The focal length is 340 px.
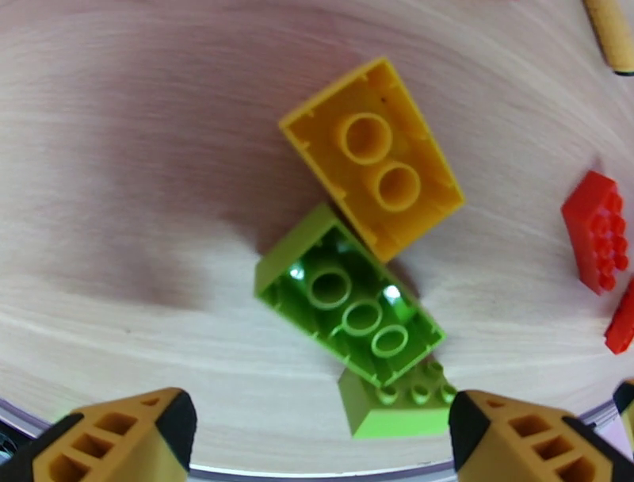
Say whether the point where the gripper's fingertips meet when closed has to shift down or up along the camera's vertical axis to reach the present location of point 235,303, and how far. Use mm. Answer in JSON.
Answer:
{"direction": "up", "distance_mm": 28}

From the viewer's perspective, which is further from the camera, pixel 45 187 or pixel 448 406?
pixel 448 406

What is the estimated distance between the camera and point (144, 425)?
65 mm

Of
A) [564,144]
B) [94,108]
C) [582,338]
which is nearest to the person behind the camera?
[94,108]

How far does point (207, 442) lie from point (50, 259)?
5.00 inches

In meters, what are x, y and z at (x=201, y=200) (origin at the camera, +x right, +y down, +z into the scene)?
(-0.038, -0.015, 0.101)

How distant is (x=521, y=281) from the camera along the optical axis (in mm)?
139

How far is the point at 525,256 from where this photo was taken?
5.23 inches

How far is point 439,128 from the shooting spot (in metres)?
0.103

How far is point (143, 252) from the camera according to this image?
0.345 feet

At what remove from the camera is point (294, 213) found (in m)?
0.108

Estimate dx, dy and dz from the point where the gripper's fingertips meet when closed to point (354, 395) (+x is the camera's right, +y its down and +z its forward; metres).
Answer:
(0.012, 0.012, 0.036)

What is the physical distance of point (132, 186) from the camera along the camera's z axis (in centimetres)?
9.5

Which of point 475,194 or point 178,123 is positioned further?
point 475,194

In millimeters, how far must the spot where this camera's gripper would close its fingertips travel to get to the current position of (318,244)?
49

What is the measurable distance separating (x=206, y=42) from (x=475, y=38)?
0.297 ft

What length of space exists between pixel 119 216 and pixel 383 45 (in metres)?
0.103

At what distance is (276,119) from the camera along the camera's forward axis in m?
0.095

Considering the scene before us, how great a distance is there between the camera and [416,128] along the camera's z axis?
81mm

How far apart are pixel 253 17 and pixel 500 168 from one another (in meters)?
0.103

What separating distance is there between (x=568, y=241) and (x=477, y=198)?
0.073m

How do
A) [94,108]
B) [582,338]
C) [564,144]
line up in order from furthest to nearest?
[582,338], [564,144], [94,108]

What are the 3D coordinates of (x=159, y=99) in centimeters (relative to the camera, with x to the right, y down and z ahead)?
(-4.9, -4.5, 8.5)

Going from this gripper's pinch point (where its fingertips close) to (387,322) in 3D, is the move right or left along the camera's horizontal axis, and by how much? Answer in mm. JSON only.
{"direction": "right", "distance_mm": 20}

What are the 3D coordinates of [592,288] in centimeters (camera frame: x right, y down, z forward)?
(15.7, 2.3, 13.8)

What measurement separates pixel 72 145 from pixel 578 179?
0.214 metres
